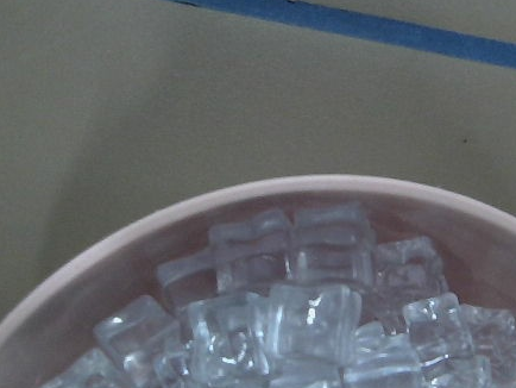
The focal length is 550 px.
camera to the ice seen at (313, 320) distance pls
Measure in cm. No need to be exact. 16 centimeters.
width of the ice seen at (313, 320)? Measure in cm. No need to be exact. 3 centimeters.
